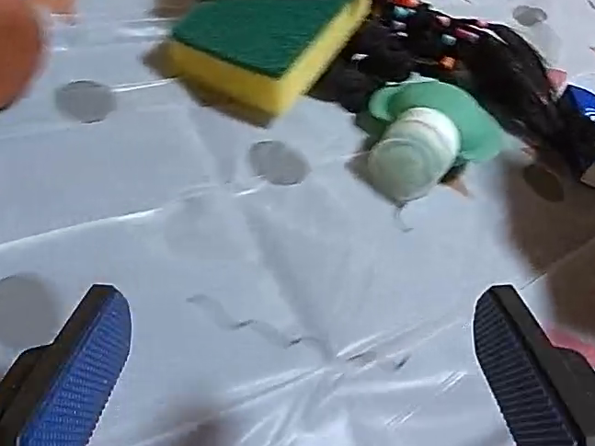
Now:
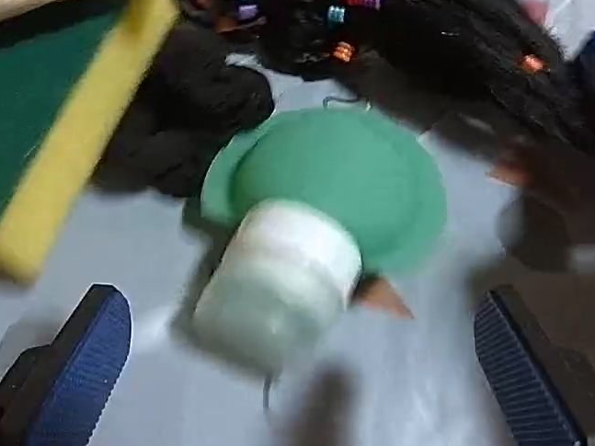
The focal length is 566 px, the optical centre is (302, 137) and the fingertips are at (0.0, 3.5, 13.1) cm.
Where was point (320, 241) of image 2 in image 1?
[448, 130]
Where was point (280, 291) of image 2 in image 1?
[427, 145]
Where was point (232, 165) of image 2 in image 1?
[389, 95]
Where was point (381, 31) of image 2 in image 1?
[471, 57]
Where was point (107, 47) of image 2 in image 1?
[343, 12]
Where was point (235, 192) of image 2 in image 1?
[392, 107]
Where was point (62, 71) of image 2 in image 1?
[317, 16]
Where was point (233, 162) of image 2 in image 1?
[389, 94]
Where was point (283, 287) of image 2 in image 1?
[430, 144]
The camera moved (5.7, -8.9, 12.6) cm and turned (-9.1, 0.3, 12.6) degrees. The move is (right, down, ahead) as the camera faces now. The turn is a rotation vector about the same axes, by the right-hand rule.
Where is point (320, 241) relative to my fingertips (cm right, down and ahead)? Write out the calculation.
In image 1: (448, 130)
Lens distortion: small
With the camera's turn undone = (448, 130) rotated by (9.1, -0.3, -12.6) degrees = (433, 8)
Disparity in y = 8 - 241 = -233 px
Pixels from centre = 8 - 137 = -129 px
Depth = (focal length * move down - pixels from centre * move ahead) / disparity = (566 * (-8.9) - (-129) * 12.6) / (-233) = (-5037.4 - (-1625.4)) / (-233) = -3412 / (-233) = 14.6 cm
Right of the camera = (x - centre x) * depth / focal length = (320 - 302) * 14.6 / 566 = 0.5 cm
Down from the camera = (y - centre y) * depth / focal length = (241 - 137) * 14.6 / 566 = 2.7 cm
Offset = (right, down, depth) - fingertips = (0.5, 2.7, 14.6) - (0.0, 3.5, 13.1) = (0.5, -0.8, 1.5) cm
Between the fingers? no
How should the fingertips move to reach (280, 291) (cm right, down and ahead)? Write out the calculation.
In image 1: (427, 145)
Lens distortion: small
With the camera's turn undone = (427, 145) rotated by (9.1, -0.3, -12.6) degrees = (414, 28)
Disparity in y = 28 - 291 = -263 px
Pixels from centre = 28 - 137 = -109 px
Depth = (focal length * move down - pixels from centre * move ahead) / disparity = (566 * (-8.9) - (-109) * 12.6) / (-263) = (-5037.4 - (-1373.4)) / (-263) = -3664 / (-263) = 13.9 cm
Right of the camera = (x - centre x) * depth / focal length = (280 - 302) * 13.9 / 566 = -0.5 cm
Down from the camera = (y - centre y) * depth / focal length = (291 - 137) * 13.9 / 566 = 3.8 cm
Offset = (right, down, depth) - fingertips = (-0.5, 3.8, 13.9) - (0.0, 3.5, 13.1) = (-0.5, 0.3, 0.8) cm
Between the fingers? maybe
